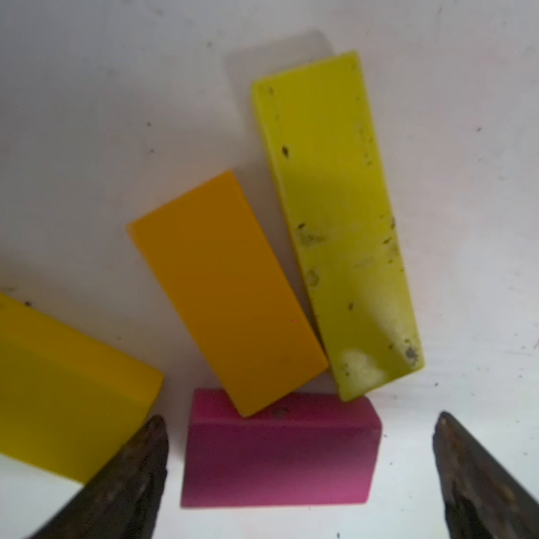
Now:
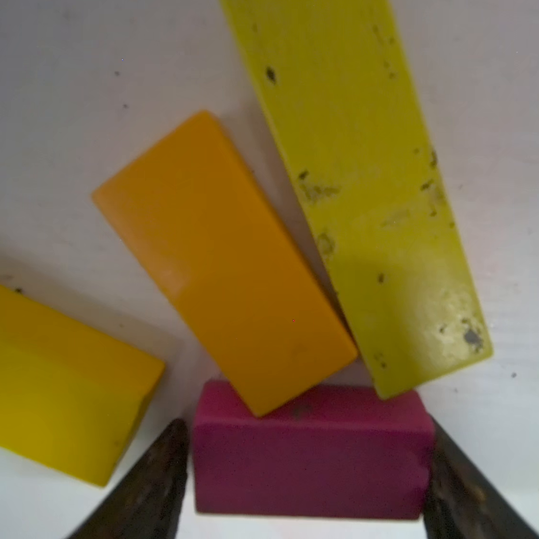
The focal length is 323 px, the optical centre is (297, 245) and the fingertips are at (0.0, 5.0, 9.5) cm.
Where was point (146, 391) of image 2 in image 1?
[153, 398]
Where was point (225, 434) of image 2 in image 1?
[215, 433]
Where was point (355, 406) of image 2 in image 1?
[322, 408]
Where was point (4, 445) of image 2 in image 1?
[4, 450]
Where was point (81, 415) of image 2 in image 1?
[90, 418]
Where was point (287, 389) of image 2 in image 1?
[271, 394]
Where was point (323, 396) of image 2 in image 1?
[296, 401]
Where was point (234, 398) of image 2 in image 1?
[225, 402]
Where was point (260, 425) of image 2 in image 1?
[246, 424]
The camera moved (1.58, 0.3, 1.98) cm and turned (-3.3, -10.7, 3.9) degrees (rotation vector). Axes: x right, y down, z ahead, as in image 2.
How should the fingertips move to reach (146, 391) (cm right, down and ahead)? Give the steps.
In image 1: (153, 398)
Lens distortion: small
With the camera's turn undone = (153, 398) rotated by (3.3, 10.7, -3.9) degrees = (232, 374)
Disparity in x = 232 - 146 = 86 px
Pixels from centre = 232 - 297 = -65 px
Depth = (focal length * move right - pixels from centre * move ahead) / disparity = (323 * 1.58 - (-65) * 1.98) / 86 = (510.34 - (-128.7)) / 86 = 639.04 / 86 = 7.4 cm
Right of the camera: about -3.5 cm
Down from the camera: about 3.1 cm
Offset = (right, down, depth) - fingertips = (-3.5, 3.1, 7.4) - (0.0, 5.0, 9.5) = (-3.5, -1.9, -2.1) cm
Is that point where the fingertips would close? no
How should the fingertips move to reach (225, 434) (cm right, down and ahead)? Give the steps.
In image 1: (215, 433)
Lens distortion: small
With the camera's turn undone = (215, 433) rotated by (3.3, 10.7, -3.9) degrees = (290, 407)
Disparity in x = 290 - 225 = 65 px
Pixels from centre = 290 - 297 = -7 px
Depth = (focal length * move right - pixels from centre * move ahead) / disparity = (323 * 1.58 - (-7) * 1.98) / 65 = (510.34 - (-13.86)) / 65 = 524.2 / 65 = 8.1 cm
Right of the camera: about -1.8 cm
Down from the camera: about 4.4 cm
Offset = (right, down, depth) - fingertips = (-1.8, 4.4, 8.1) - (0.0, 5.0, 9.5) = (-1.8, -0.6, -1.4) cm
Is that point where the fingertips would close? maybe
